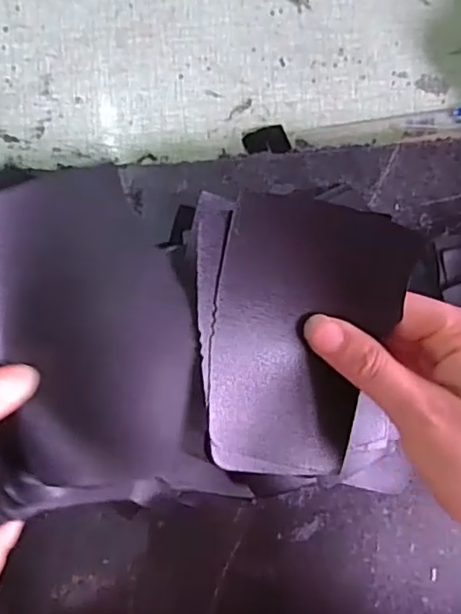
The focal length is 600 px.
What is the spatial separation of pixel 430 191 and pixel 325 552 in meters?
0.227

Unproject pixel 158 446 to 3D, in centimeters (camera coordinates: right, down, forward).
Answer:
(-2.8, 5.5, 23.5)

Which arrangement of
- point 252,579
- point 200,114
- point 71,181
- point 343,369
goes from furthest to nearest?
point 200,114, point 252,579, point 343,369, point 71,181

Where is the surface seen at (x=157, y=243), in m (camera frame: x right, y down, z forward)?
(-0.026, -0.023, 0.221)

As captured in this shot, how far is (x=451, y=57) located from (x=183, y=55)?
0.180m

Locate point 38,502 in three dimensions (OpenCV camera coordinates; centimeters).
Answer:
(-7.1, 7.3, 22.4)

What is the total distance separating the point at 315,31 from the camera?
15.63 inches

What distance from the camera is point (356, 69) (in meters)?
0.397

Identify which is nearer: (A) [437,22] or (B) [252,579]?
(B) [252,579]

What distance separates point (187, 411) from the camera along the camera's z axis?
235 mm

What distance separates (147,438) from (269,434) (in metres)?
0.049

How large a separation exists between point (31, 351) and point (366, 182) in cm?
23.0

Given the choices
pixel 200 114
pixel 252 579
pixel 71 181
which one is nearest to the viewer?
pixel 71 181

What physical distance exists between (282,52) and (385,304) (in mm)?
230

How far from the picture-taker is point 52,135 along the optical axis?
378mm

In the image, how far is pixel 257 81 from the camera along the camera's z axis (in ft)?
1.280

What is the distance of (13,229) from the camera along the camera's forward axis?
20.8 cm

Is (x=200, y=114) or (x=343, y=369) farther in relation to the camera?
(x=200, y=114)

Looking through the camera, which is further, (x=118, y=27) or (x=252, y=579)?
(x=118, y=27)

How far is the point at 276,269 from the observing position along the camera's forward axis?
8.91 inches

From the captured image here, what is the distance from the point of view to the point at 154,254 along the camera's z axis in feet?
0.728

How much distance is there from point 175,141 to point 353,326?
0.201 m

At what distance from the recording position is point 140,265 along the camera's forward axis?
0.222 m
